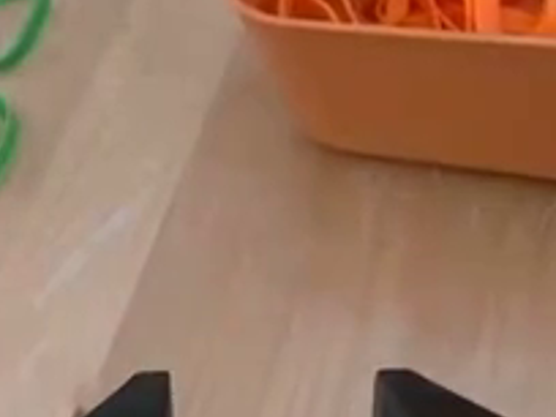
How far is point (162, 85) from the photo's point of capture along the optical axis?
0.965ft

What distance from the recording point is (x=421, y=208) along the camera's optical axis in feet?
0.804

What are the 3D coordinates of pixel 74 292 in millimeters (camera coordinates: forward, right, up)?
(250, -59, -24)

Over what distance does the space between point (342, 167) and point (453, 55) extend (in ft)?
0.215

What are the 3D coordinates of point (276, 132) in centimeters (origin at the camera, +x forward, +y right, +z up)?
(27.2, -0.1, 2.3)

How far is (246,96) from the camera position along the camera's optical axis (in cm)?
28.3

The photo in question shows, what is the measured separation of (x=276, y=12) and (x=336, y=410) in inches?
4.53

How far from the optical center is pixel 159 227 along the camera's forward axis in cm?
25.8

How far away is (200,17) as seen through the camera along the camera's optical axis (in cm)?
31.0

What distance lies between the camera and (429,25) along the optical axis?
0.250 metres

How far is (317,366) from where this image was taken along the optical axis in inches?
8.73

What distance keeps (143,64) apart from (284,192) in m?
0.079

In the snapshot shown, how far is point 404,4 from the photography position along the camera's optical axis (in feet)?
0.847

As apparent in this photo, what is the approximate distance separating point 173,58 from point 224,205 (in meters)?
0.068

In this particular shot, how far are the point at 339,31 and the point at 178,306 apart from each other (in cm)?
8.6

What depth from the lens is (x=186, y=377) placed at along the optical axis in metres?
0.227

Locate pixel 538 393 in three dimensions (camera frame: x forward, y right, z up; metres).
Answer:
(0.208, 0.059, -0.043)
